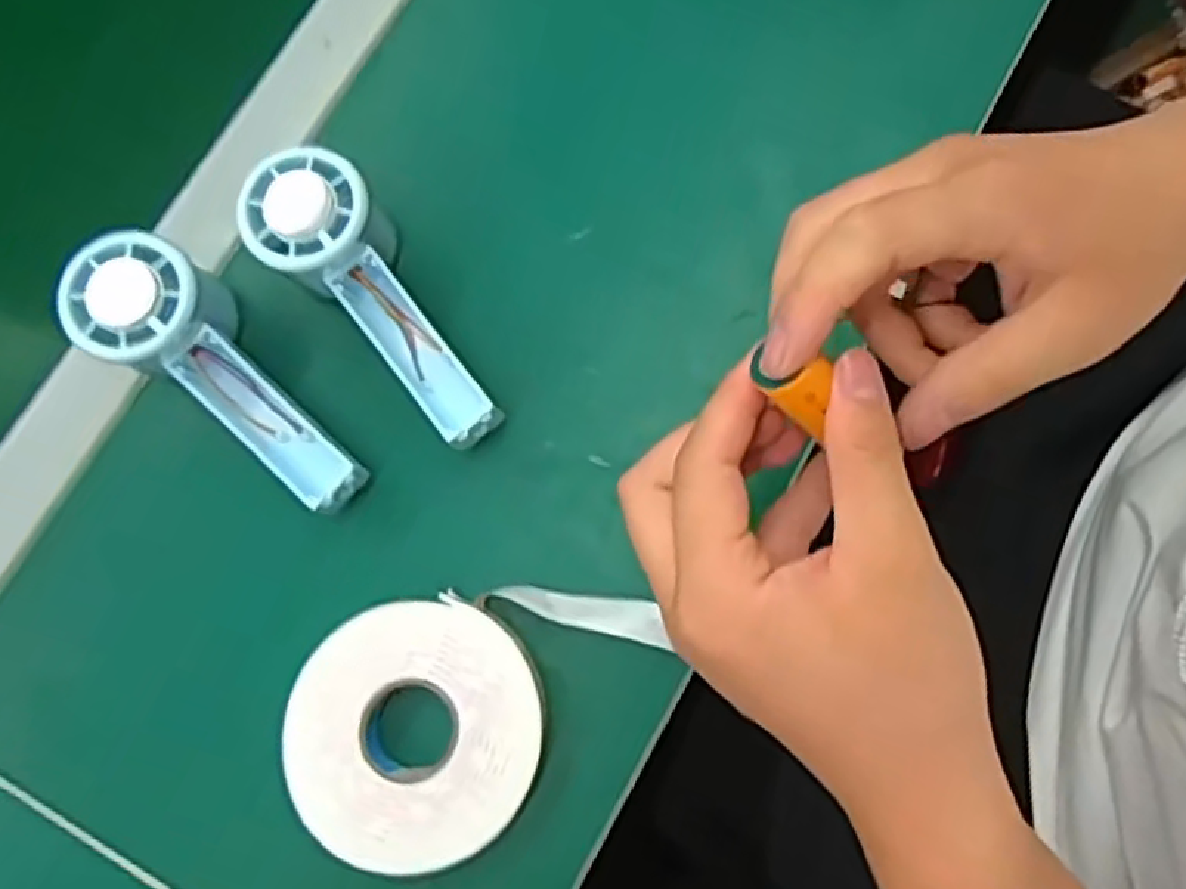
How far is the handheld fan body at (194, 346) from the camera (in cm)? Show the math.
Endpoints: (66, 264), (367, 472)
Actual size ≈ 16.9 cm
Size in pixels = sqrt((367 - 66)^2 + (472 - 264)^2) = 366 px
Focal length ≈ 970 px
Distance = focal length * actual size / size in pixels = 970 * 16.9 / 366 = 44.8 cm
